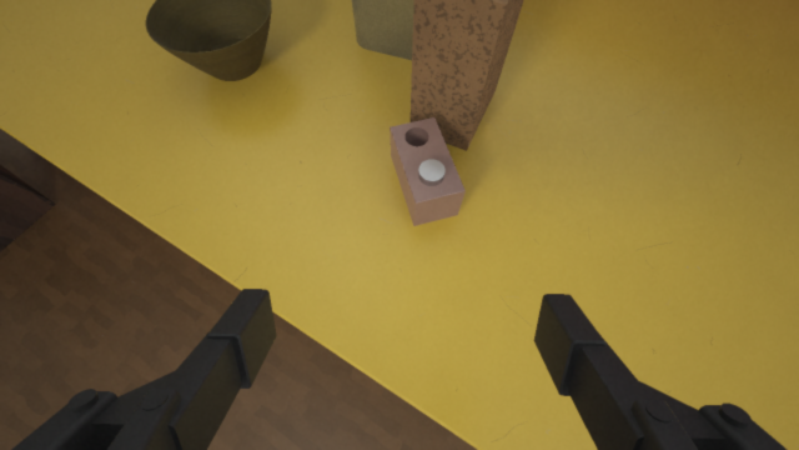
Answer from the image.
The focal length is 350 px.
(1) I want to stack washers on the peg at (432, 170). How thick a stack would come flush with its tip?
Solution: 7 mm
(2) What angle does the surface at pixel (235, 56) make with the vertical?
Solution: 26 degrees
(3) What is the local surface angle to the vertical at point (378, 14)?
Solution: 0 degrees
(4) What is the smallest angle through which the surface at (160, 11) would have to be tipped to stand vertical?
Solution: 22 degrees
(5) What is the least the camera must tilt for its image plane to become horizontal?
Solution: 25 degrees
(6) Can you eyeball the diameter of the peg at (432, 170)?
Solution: 19 mm
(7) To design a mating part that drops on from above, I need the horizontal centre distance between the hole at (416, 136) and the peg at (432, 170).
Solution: 38 mm
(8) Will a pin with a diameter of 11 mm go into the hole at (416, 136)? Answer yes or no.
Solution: yes
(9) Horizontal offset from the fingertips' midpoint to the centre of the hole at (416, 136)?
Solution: 160 mm
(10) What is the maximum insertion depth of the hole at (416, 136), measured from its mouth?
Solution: 17 mm
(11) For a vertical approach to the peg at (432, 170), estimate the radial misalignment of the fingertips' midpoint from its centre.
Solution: 125 mm
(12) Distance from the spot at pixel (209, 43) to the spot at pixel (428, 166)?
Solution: 291 mm
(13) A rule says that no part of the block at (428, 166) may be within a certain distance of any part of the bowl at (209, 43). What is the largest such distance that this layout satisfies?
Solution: 151 mm
